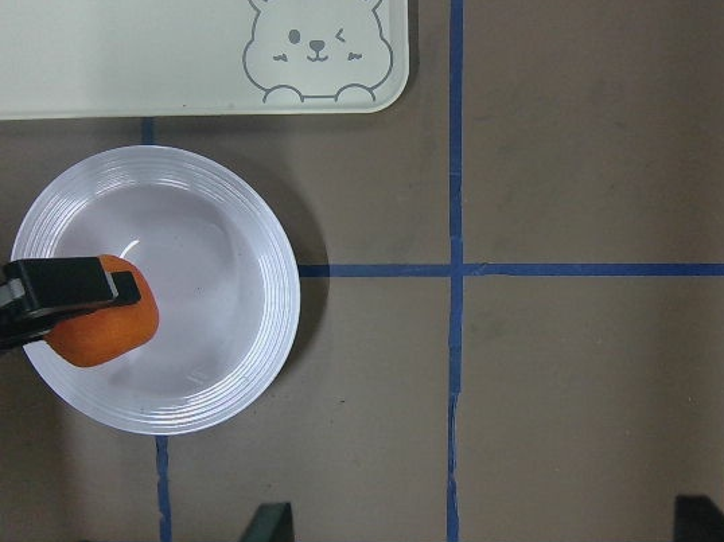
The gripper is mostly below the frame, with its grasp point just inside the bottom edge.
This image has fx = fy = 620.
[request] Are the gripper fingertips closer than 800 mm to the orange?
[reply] Yes
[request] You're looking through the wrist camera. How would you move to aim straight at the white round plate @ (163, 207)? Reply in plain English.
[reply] The end effector points straight at the white round plate after shifting 220 mm left and 90 mm up.
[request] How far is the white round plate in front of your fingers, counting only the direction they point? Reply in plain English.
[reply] The approach-axis offset between the TCP and the white round plate is 327 mm.
